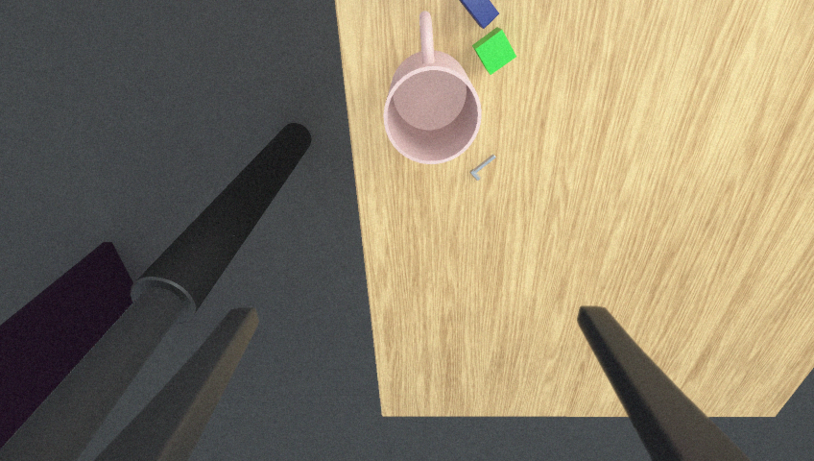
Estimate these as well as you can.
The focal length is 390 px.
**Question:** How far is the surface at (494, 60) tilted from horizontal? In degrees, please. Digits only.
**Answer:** 0

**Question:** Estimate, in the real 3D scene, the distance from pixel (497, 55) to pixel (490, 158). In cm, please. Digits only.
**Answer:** 11

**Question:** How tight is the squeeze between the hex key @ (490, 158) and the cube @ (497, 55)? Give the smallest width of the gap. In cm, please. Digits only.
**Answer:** 9

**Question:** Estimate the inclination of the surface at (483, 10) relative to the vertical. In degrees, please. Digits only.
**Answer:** 90

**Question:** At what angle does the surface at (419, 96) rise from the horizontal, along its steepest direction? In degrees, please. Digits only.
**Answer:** 0

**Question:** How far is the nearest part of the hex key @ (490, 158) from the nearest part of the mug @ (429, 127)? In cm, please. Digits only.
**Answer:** 6

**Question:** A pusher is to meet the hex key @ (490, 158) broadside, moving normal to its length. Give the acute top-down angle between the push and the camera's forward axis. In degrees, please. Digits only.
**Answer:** 43

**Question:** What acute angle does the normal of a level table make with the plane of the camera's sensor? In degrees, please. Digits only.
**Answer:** 58

